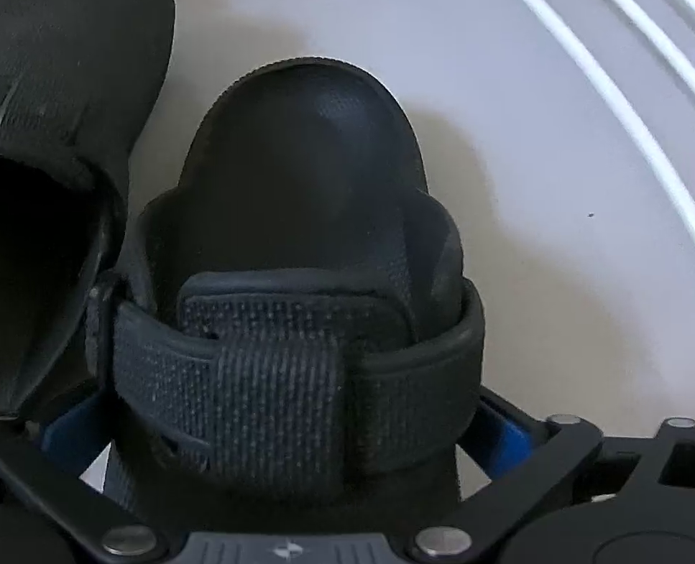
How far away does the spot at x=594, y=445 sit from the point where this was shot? About 82 mm from the camera.
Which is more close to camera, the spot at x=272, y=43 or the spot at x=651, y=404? The closer one is the spot at x=651, y=404.
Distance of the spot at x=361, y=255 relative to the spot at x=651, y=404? Roughly 152 mm in a straight line.
